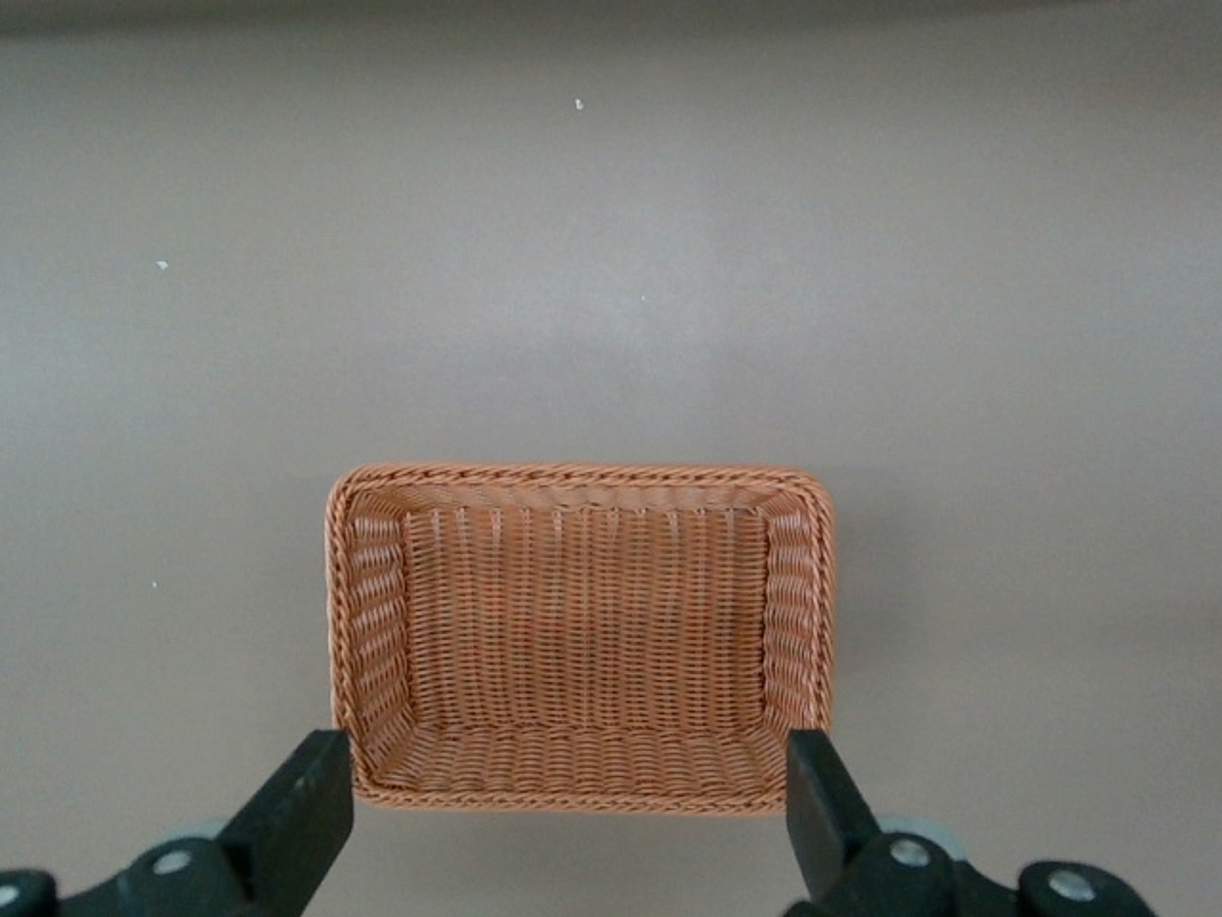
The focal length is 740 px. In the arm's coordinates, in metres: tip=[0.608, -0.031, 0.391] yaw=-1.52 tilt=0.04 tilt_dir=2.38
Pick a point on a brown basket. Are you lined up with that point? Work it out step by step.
Brown basket: pixel (579, 639)
Going straight down, the gripper lands at: (618, 494)
Gap right in the picture ~ -0.032 m
Gap up in the picture ~ -0.113 m
Picture right, in the arm's axes = (cos(yaw), sin(yaw)) = (cos(-1.52), sin(-1.52)) = (0.051, -0.999)
Picture up, in the arm's axes = (-sin(yaw), cos(yaw)) = (0.999, 0.051)
Move = gap right * picture right + gap up * picture up = -0.032 * (0.051, -0.999) + (-0.113) * (0.999, 0.051) = (-0.115, 0.026) m
New position = tip + move = (0.608, -0.031) + (-0.115, 0.026) = (0.493, -0.005) m
Distance to move = sqrt((-0.115)**2 + 0.026**2) = 0.118 m
Lined up (within 0.02 m)? 0.118 >= 0.02, so no
